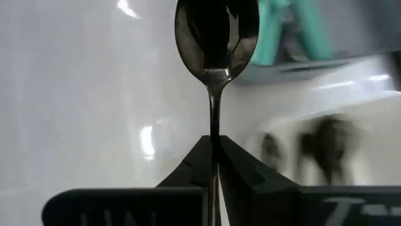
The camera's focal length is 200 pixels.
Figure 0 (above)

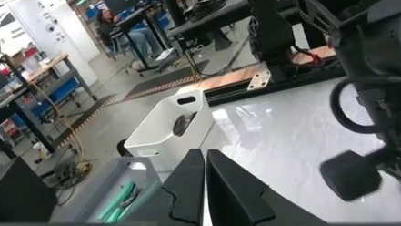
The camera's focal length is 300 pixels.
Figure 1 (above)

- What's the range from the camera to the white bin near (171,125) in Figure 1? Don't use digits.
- seventy-five centimetres
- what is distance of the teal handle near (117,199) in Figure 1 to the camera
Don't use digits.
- fifty-eight centimetres
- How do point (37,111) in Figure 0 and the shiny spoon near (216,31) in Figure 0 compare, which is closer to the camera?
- the shiny spoon near (216,31) in Figure 0
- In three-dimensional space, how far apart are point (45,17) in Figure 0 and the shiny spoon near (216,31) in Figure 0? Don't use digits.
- twenty-five centimetres
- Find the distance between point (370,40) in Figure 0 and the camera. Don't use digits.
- twenty-three centimetres
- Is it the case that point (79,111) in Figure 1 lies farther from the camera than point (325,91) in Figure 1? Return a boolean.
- true
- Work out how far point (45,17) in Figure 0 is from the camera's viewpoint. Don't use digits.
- twenty-four centimetres
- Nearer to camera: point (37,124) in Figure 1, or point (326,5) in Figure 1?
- point (326,5) in Figure 1
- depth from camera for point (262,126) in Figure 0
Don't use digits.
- twenty-two centimetres
